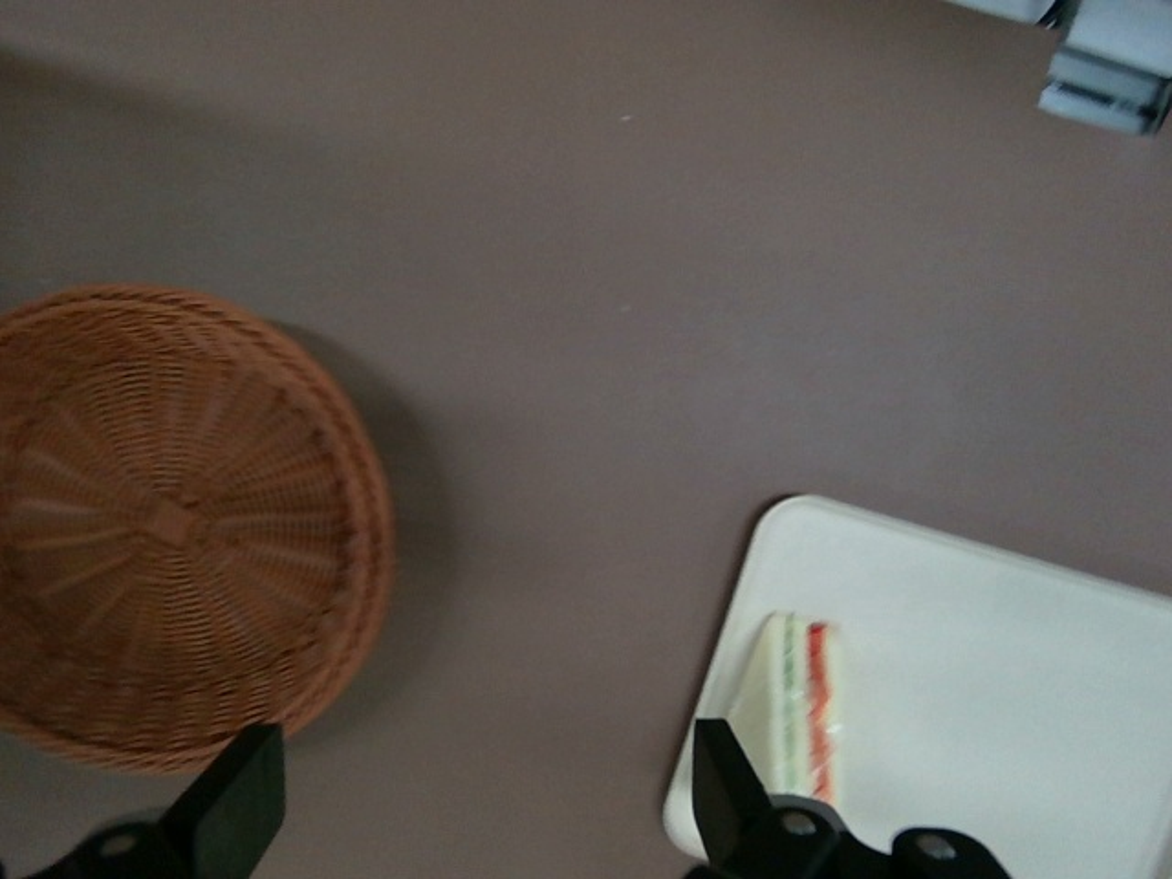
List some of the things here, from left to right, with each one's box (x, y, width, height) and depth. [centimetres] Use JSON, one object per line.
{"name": "brown wicker basket", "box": [0, 286, 392, 487], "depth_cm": 45.7}
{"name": "white tray", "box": [694, 496, 478, 383], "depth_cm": 49.8}

